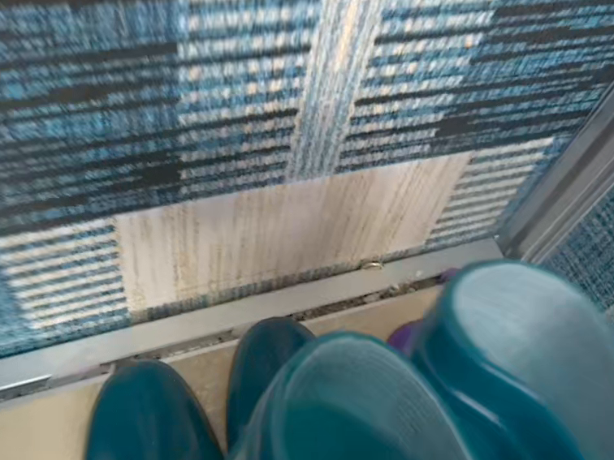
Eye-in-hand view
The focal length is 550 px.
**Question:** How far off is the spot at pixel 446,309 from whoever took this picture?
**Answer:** 0.129 metres

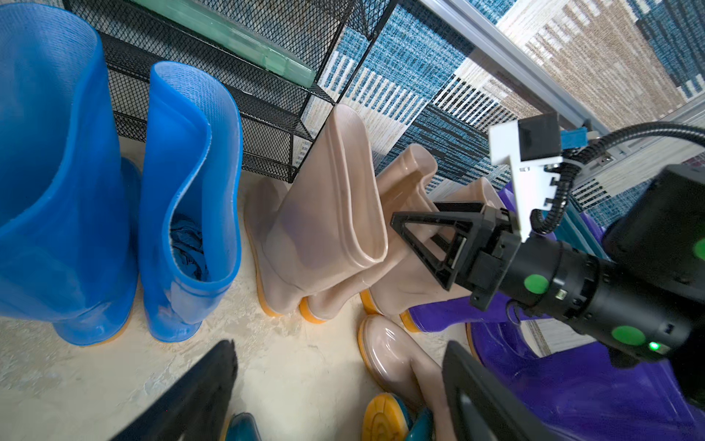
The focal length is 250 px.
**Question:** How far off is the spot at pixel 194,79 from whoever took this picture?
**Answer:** 0.175 metres

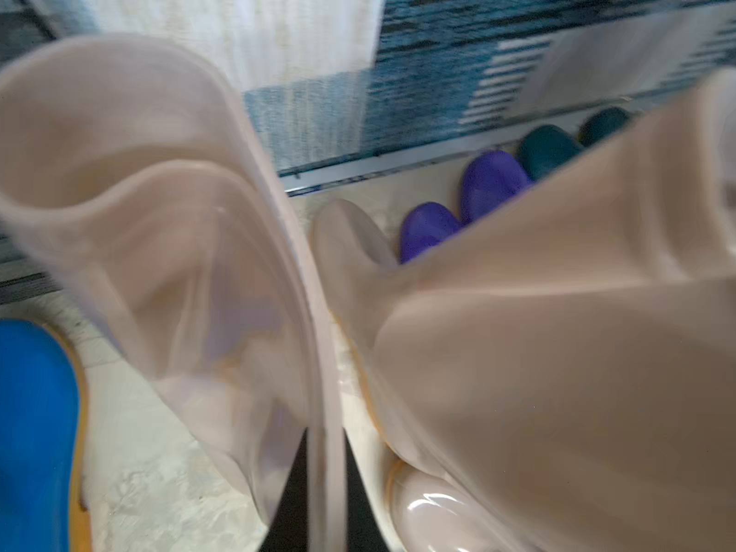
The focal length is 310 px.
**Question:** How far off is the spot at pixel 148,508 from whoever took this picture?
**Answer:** 0.249 metres

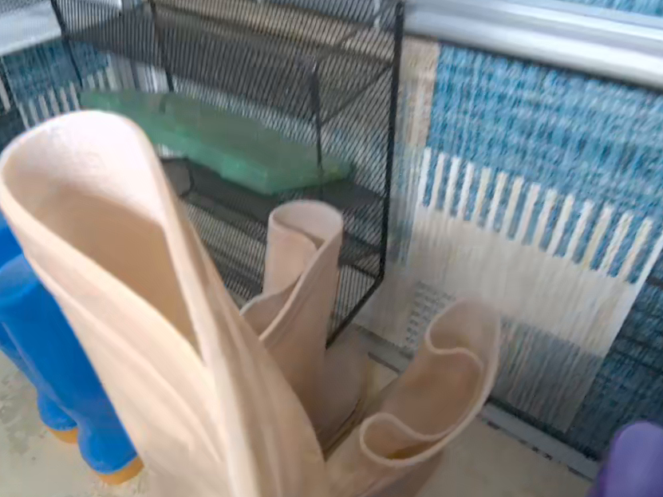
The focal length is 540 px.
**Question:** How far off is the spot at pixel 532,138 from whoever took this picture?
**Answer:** 0.491 metres

